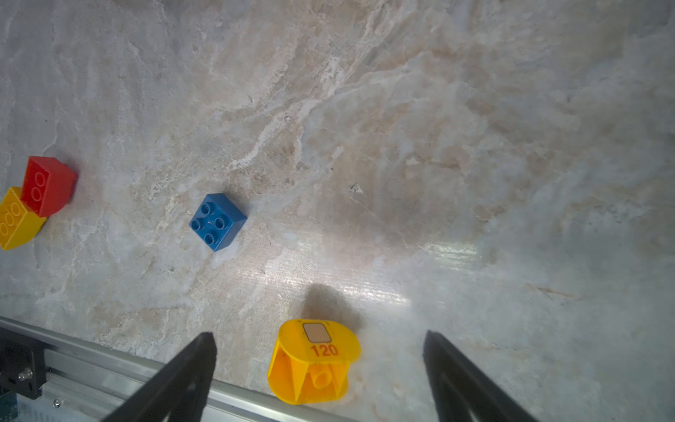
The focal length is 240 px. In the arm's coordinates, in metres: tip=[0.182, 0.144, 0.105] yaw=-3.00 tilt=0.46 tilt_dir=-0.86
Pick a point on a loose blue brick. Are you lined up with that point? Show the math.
Loose blue brick: at (218, 220)
Going straight down, the gripper lands at: (348, 268)
Gap right in the picture ~ -0.100 m
Gap up in the picture ~ 0.035 m
Picture right, in the arm's axes = (cos(yaw), sin(yaw)) = (cos(-3.00), sin(-3.00)) = (-0.990, -0.141)
Picture up, in the arm's axes = (-sin(yaw), cos(yaw)) = (0.141, -0.990)
Move = gap right * picture right + gap up * picture up = -0.100 * (-0.990, -0.141) + 0.035 * (0.141, -0.990) = (0.104, -0.021) m
New position = tip + move = (0.182, 0.144) + (0.104, -0.021) = (0.286, 0.123) m
Length of the move = sqrt(0.104**2 + (-0.021)**2) = 0.106 m
Lined up (within 0.02 m)? 0.106 >= 0.02, so no
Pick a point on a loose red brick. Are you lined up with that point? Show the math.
Loose red brick: at (47, 184)
Going straight down, the gripper lands at: (348, 268)
Gap right in the picture ~ -0.286 m
Gap up in the picture ~ 0.063 m
Picture right, in the arm's axes = (cos(yaw), sin(yaw)) = (cos(-3.00), sin(-3.00)) = (-0.990, -0.141)
Picture up, in the arm's axes = (-sin(yaw), cos(yaw)) = (0.141, -0.990)
Move = gap right * picture right + gap up * picture up = -0.286 * (-0.990, -0.141) + 0.063 * (0.141, -0.990) = (0.292, -0.022) m
New position = tip + move = (0.182, 0.144) + (0.292, -0.022) = (0.474, 0.122) m
Length of the move = sqrt(0.292**2 + (-0.022)**2) = 0.293 m
Lined up (within 0.02 m)? 0.293 >= 0.02, so no
